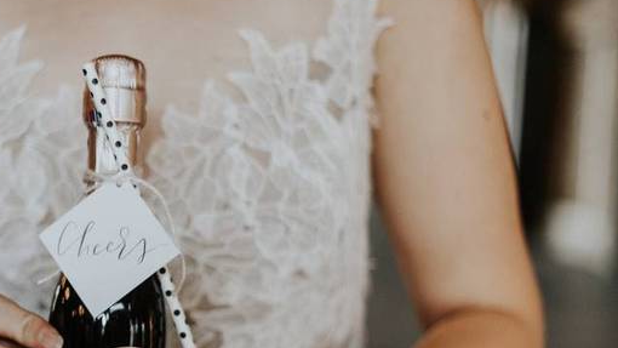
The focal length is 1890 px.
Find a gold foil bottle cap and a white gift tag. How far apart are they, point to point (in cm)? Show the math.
Gold foil bottle cap: at (119, 89), depth ≈ 91.0 cm
White gift tag: at (108, 245), depth ≈ 89.7 cm
Offset across the image ≈ 7.6 cm
Depth offset = 91.0 - 89.7 = 1.3 cm
Straight-line distance = sqrt(offset across the image^2 + depth offset^2) = sqrt(7.6^2 + 1.3^2) = 7.7 cm
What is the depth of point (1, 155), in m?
1.114
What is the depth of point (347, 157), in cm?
109.6
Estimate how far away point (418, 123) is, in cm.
107.8
